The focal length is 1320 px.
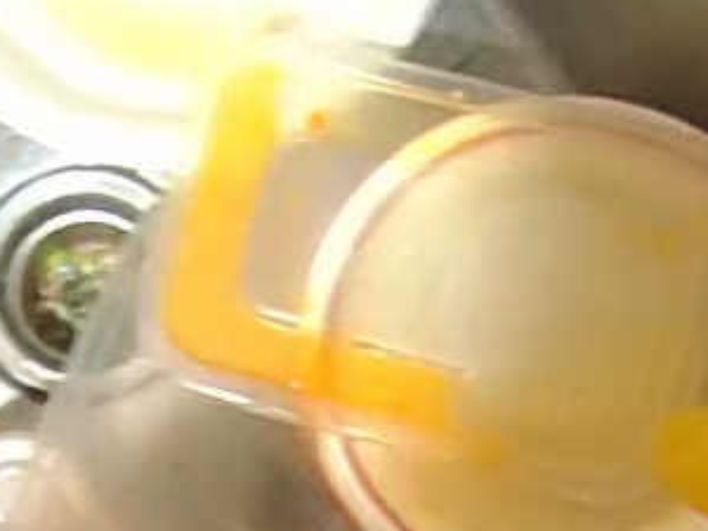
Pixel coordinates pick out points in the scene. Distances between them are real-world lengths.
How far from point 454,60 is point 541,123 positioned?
0.141 meters

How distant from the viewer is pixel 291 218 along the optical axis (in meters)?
0.512

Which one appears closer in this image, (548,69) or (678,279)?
(678,279)

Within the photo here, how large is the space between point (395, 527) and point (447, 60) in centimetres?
24.4

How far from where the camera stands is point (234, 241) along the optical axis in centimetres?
51.0

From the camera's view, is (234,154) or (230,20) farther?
(230,20)

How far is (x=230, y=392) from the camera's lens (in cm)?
50.3

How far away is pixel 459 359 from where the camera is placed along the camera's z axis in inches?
20.40

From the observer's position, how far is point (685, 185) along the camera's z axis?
0.507 meters

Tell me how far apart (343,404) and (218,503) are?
9.7 centimetres

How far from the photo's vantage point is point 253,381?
0.508m

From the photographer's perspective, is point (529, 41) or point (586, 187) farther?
point (529, 41)

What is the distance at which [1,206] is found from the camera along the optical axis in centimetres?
62.3

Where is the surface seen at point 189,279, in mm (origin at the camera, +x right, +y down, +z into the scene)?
(-63, 5, 505)

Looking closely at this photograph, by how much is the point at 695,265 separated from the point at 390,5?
0.186 m

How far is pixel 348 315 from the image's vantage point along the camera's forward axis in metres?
0.516

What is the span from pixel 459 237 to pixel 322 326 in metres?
0.063

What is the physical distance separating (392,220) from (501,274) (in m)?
0.046

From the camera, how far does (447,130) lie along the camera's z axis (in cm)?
51.3

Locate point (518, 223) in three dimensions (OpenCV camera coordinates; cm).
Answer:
(6.2, -1.6, 51.5)

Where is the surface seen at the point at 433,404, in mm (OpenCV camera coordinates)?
(30, 54, 518)
